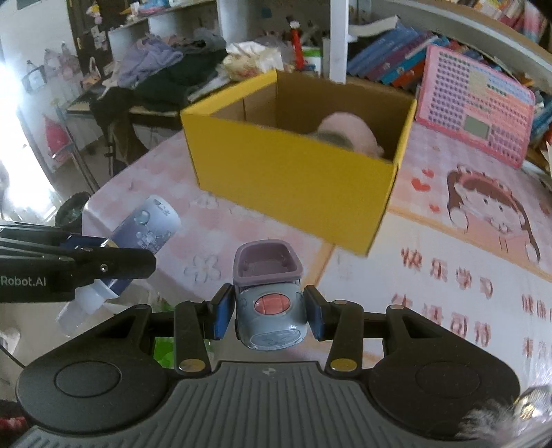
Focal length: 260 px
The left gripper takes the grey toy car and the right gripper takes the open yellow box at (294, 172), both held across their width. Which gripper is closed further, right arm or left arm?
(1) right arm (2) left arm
(2) left arm
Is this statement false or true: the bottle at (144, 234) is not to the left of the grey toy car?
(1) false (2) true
(1) false
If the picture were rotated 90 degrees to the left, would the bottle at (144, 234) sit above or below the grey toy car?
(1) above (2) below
(2) below
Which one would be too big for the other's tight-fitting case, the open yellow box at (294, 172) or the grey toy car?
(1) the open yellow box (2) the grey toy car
(1) the open yellow box
